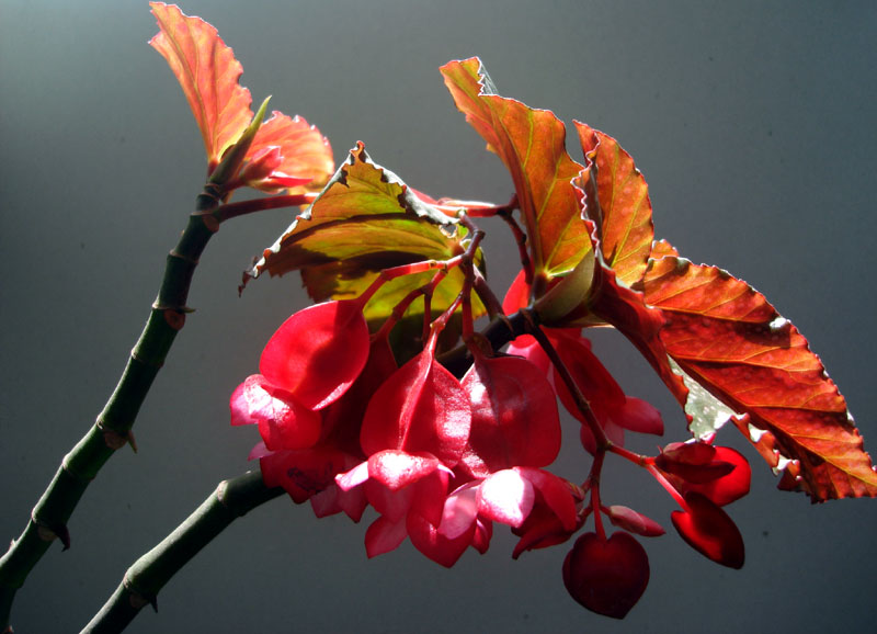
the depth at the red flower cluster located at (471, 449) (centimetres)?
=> I'd estimate 16.3 centimetres.
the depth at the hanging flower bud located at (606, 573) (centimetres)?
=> I'd estimate 16.1 centimetres.
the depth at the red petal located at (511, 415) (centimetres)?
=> I'd estimate 16.4 centimetres.
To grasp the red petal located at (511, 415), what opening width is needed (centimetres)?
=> About 2.5 centimetres across.
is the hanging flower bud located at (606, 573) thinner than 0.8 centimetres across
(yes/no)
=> No.
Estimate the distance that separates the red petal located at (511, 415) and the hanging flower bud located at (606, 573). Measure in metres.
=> About 0.040 metres, straight-line.
